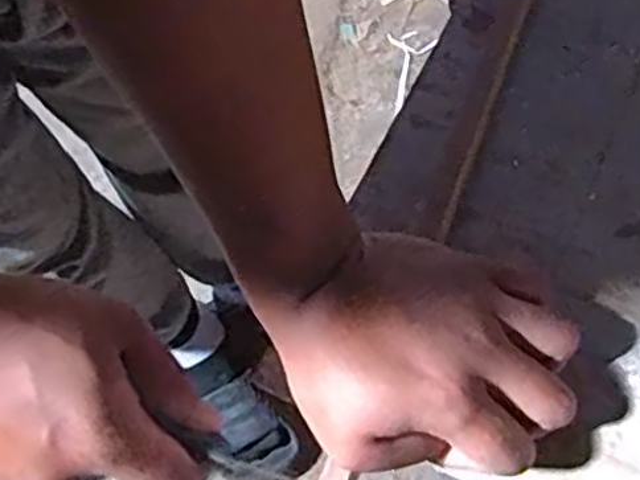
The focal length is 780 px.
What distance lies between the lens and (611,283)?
363mm

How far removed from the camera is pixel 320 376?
0.334 m

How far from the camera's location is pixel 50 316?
1.106 feet

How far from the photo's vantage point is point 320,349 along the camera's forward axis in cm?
33.4

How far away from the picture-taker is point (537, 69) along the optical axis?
422mm

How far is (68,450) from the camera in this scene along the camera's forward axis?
1.087 ft

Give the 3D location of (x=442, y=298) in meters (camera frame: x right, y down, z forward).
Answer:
(0.055, 0.025, 0.337)

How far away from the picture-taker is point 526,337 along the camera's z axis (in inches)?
13.18

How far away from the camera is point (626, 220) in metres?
0.379

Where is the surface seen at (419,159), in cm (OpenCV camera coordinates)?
(5.6, -4.4, 42.0)

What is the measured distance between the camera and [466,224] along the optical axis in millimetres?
400

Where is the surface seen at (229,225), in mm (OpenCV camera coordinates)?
(-31, -7, 314)
